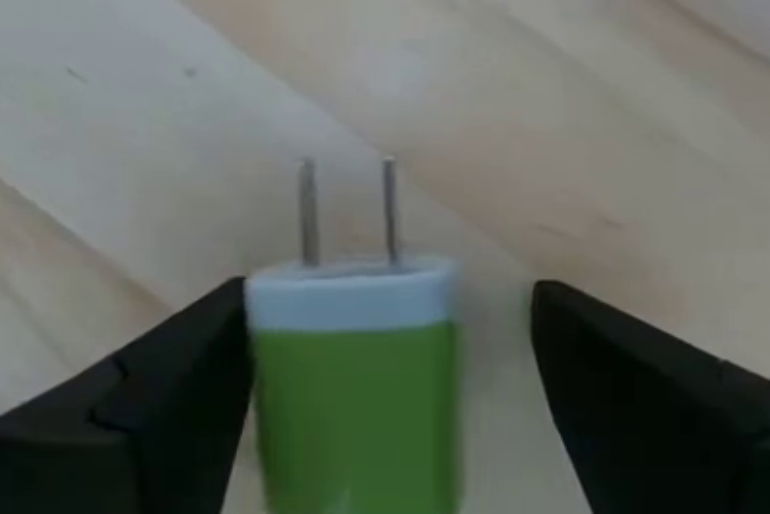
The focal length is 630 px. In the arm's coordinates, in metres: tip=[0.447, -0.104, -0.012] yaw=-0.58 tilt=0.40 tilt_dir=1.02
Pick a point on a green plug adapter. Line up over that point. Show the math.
Green plug adapter: pixel (350, 319)
Where the gripper would land: (396, 304)
Gap right in the image ≈ -0.008 m
Gap up in the image ≈ 0.001 m
Image right, in the arm's axes = (cos(yaw), sin(yaw)) = (cos(-0.58), sin(-0.58)) = (0.836, -0.548)
Image up, in the arm's axes = (-sin(yaw), cos(yaw)) = (0.548, 0.836)
Move = gap right × image right + gap up × image up = -0.008 × (0.836, -0.548) + 0.001 × (0.548, 0.836) = (-0.006, 0.005) m
Target = tip + move = (0.447, -0.104) + (-0.006, 0.005) = (0.441, -0.099) m
Length of the move = √((-0.006)² + 0.005²) = 0.008 m
Lined up before moving (within 0.02 m)? 0.008 < 0.02, so yes
